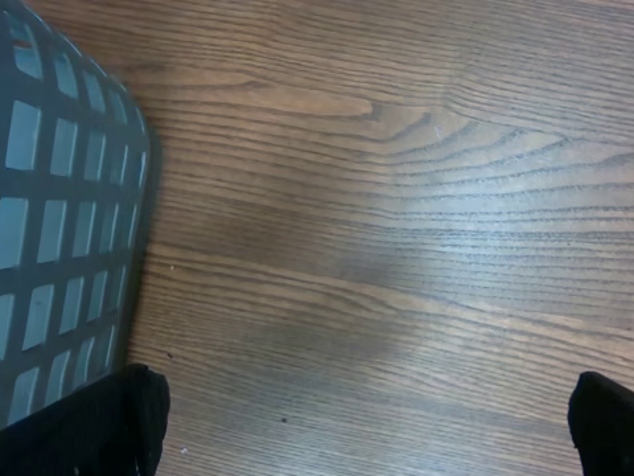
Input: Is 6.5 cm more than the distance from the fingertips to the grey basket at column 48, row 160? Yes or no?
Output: no
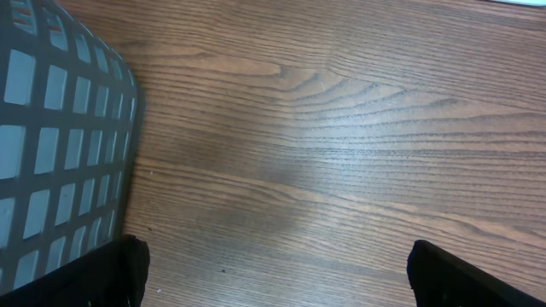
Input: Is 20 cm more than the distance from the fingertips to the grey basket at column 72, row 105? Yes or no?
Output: yes
